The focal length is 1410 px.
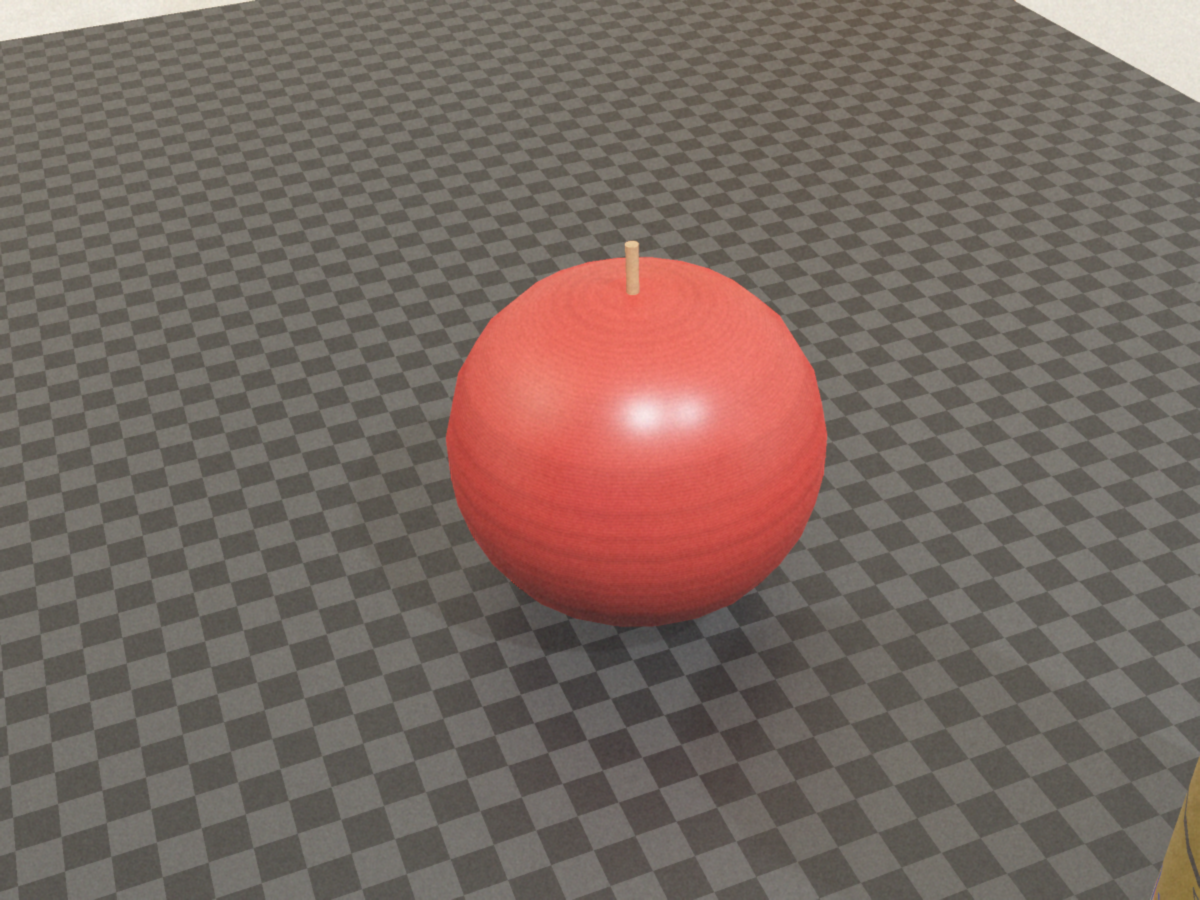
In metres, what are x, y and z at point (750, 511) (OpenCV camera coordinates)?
(0.028, 0.011, 0.259)

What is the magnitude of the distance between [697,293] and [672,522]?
0.150ft

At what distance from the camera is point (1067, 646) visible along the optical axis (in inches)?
11.31

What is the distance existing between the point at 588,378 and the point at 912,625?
0.092 meters

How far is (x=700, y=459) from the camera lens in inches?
9.91

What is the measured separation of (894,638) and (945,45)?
322 mm

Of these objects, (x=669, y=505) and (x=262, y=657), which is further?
(x=262, y=657)

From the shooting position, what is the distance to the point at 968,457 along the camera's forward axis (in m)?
0.337

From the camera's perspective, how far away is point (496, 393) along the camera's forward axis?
26.3cm

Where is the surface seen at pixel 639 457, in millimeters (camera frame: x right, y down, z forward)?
(7, 1, 250)

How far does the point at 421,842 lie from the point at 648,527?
0.070m

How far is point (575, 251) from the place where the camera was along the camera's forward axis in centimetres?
42.2

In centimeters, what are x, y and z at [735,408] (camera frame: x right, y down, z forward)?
(2.5, -0.8, 25.5)

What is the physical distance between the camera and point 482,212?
444 mm

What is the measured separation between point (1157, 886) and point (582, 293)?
0.143 meters

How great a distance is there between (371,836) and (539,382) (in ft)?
0.288

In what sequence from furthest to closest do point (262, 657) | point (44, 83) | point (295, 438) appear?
point (44, 83)
point (295, 438)
point (262, 657)

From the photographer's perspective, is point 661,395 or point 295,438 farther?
point 295,438

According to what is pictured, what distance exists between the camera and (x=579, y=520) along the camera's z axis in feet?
0.836

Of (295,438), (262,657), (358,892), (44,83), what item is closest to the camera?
(358,892)

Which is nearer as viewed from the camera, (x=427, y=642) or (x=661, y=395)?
(x=661, y=395)

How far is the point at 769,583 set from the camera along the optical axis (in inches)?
12.00

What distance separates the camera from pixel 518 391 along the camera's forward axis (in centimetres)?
25.9
